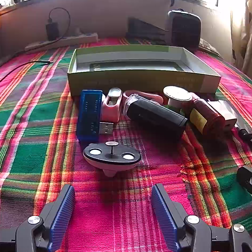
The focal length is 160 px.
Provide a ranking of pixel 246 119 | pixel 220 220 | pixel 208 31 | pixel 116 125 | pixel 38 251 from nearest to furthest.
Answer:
pixel 38 251, pixel 220 220, pixel 116 125, pixel 246 119, pixel 208 31

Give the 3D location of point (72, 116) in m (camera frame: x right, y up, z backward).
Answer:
(-0.063, 0.013, -0.191)

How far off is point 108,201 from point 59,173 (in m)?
0.05

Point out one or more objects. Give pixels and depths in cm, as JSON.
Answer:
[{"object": "black-topped oval gadget", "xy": [111, 156], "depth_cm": 12.3}, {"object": "open green box", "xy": [143, 81], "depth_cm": 22.5}]

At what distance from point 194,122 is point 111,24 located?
1.868ft

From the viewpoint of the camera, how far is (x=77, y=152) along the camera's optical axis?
0.15 m

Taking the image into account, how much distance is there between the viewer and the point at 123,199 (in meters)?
0.12

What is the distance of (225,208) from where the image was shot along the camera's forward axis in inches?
4.30

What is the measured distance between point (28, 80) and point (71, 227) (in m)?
0.29

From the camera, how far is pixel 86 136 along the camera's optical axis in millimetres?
151

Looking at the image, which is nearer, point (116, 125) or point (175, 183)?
point (175, 183)

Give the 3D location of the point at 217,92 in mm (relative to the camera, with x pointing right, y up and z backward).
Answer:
(165, 64, -262)

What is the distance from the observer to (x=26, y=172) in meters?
0.13

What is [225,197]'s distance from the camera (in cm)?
11.7

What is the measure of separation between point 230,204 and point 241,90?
289 millimetres

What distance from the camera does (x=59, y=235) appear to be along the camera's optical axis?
68 millimetres

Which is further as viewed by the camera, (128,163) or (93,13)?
(93,13)

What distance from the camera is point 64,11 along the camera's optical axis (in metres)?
0.49
